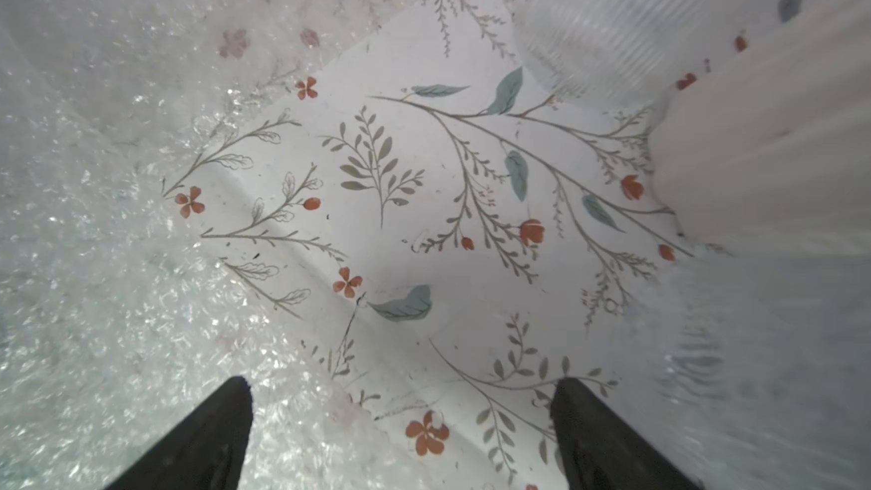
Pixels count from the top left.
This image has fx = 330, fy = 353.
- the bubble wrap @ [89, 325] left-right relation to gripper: Left.
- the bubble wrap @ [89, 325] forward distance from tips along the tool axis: 1.9 in.
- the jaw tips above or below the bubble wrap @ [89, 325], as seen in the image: Below.
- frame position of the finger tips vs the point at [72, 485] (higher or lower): Higher.
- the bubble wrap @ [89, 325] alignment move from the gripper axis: 5.6 in to the left and 0.9 in down.
